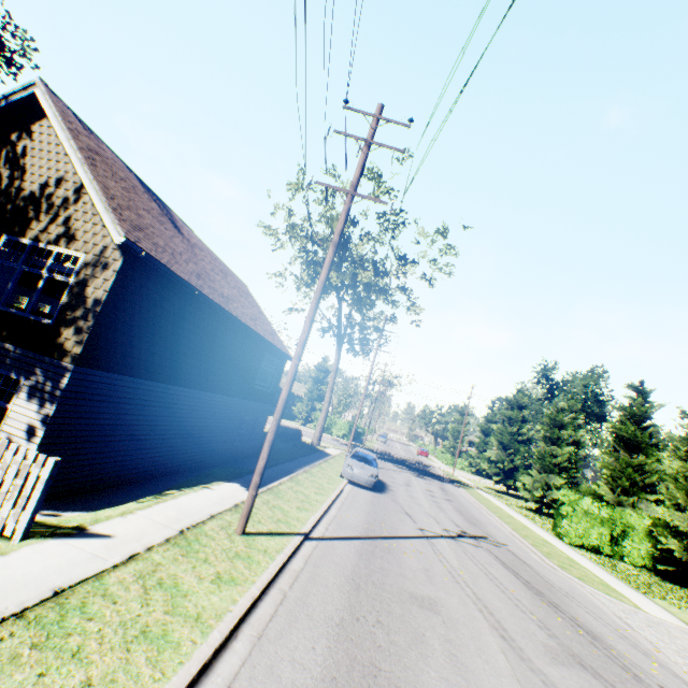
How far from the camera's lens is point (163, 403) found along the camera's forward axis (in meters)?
12.3

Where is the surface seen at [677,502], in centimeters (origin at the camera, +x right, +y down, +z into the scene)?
(1747, 830, 1800)

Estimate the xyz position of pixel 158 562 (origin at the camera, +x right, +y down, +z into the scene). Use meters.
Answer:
(-3.07, 3.62, 5.70)

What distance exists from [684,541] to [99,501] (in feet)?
82.7

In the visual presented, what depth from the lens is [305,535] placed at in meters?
8.93

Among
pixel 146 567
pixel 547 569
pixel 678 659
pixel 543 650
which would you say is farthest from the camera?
pixel 547 569

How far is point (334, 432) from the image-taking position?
4750 cm

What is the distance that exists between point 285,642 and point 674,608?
16434 millimetres

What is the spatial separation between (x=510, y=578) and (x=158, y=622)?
10.3m

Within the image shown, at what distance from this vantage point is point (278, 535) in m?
8.27

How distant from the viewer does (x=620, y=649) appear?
7.93 metres

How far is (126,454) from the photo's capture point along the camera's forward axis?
1115 cm

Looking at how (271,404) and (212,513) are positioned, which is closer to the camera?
(212,513)

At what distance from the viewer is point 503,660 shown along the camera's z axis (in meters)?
6.09

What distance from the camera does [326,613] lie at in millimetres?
5918

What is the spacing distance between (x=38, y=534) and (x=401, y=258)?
85.3 feet

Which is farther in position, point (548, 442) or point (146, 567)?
point (548, 442)

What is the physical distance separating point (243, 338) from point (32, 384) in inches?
345

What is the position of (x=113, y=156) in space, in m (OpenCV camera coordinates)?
(-8.74, -7.11, 13.04)

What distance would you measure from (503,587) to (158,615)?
30.2 feet

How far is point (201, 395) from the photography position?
1453 centimetres

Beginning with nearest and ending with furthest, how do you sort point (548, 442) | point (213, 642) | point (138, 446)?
point (213, 642) < point (138, 446) < point (548, 442)

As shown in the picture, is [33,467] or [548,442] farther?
[548,442]
